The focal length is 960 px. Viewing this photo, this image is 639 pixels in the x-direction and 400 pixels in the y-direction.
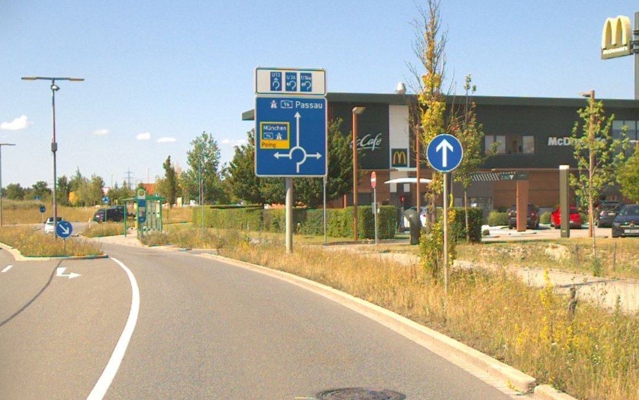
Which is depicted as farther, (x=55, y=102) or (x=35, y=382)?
(x=55, y=102)

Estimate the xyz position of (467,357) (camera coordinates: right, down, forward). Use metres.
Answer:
(1.59, 1.62, 10.29)

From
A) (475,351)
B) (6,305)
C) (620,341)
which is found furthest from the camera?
(6,305)

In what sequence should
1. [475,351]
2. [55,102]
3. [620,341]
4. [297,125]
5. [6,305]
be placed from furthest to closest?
[55,102] → [297,125] → [6,305] → [475,351] → [620,341]

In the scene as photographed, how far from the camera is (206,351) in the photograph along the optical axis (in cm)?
1093

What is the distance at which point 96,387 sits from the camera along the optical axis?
27.9 feet

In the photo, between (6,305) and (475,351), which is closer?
(475,351)

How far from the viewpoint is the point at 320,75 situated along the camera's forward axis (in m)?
32.8

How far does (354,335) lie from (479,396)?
13.9 feet

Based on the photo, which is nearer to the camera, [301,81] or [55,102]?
[301,81]

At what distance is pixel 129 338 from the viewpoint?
12.0m

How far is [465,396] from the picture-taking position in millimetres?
8077

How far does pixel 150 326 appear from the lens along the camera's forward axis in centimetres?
1325

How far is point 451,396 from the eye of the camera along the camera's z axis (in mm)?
8098

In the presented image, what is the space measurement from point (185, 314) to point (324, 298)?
334 centimetres

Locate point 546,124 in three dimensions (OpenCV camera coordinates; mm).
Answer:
(18238, -5769, 77036)

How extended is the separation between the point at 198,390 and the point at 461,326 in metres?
4.27

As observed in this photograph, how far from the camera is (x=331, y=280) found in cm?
2033

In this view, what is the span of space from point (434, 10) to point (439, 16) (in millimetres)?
384

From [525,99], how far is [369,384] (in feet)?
224

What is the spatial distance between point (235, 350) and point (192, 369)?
1.34 metres

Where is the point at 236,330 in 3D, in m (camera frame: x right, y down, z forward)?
(-1.11, 1.67, 12.82)

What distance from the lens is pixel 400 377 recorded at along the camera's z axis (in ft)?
29.9
